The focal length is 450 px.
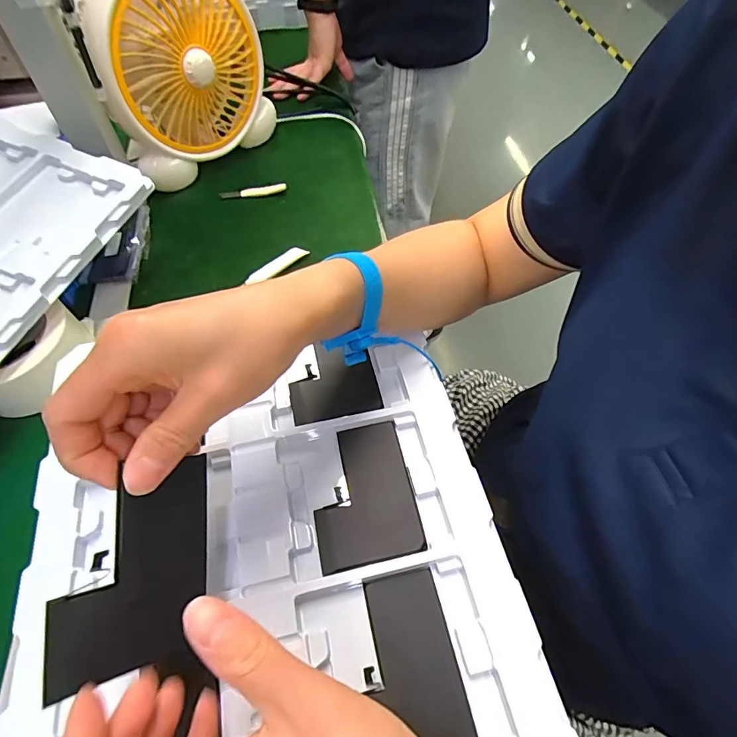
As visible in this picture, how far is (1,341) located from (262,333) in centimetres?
29.5

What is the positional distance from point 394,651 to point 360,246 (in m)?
0.446

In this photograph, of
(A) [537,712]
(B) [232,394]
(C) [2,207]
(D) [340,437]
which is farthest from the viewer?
(C) [2,207]

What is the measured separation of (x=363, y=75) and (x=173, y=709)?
909 millimetres

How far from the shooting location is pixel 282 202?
592mm

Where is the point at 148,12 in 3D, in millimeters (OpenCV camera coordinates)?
(-230, -373, 474)

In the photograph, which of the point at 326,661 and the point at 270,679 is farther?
the point at 326,661

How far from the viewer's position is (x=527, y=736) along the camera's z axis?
0.725ft

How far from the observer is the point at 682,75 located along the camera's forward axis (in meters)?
0.217

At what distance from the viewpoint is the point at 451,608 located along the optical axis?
0.861 feet

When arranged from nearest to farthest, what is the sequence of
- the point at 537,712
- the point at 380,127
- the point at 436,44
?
the point at 537,712 → the point at 436,44 → the point at 380,127

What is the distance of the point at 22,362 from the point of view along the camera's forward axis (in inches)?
15.38

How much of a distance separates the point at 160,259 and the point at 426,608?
477mm

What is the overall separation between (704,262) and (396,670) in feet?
0.856

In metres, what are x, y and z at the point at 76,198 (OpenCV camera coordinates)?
(-0.292, -0.170, 0.452)

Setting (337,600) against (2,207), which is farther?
(2,207)

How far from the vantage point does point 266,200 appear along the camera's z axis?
1.951 feet

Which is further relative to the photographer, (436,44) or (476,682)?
(436,44)

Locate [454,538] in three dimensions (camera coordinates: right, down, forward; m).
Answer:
(0.052, 0.104, 0.276)

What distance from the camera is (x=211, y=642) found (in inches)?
6.44

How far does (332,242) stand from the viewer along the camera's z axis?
0.554m

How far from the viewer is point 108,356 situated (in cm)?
18.5

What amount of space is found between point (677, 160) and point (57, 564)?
40.7 centimetres
